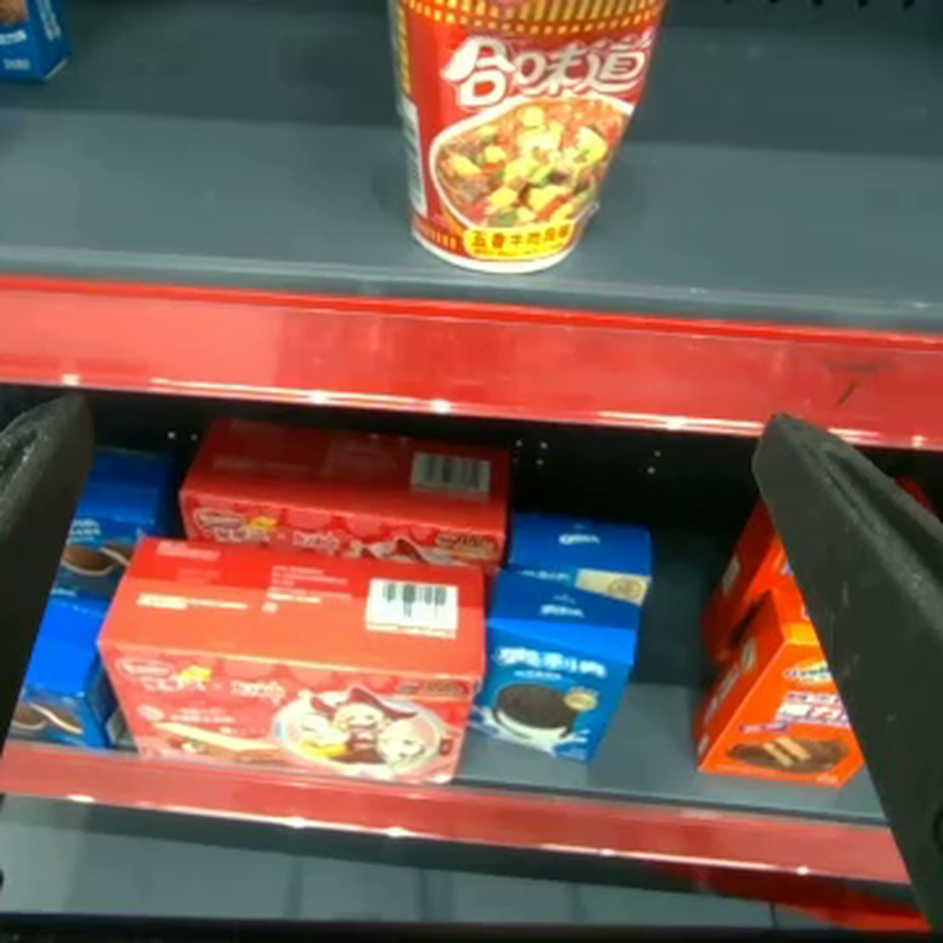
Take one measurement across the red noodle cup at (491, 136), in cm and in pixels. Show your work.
True span ~ 7.4 cm
Edges: (407, 136), (622, 136)
Span in pixels = 622 - 407 = 215 px
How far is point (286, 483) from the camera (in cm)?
60.6
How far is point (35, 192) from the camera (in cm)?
36.9
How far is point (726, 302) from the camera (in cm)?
30.8
